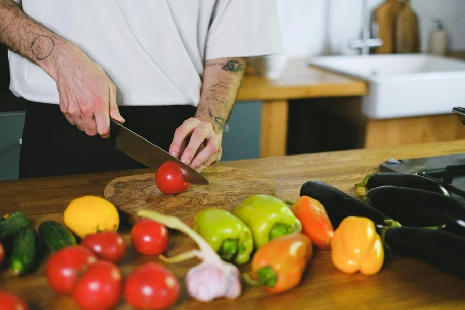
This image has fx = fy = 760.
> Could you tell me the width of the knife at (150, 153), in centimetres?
roughly 3.9 cm
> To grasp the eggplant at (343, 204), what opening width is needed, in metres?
roughly 0.055 m
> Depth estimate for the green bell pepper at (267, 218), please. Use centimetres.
roughly 106.2 cm
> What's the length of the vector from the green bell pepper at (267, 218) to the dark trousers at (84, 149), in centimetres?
roughly 58.5 cm
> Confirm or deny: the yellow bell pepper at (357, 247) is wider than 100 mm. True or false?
false
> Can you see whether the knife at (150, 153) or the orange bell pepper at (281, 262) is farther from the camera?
the knife
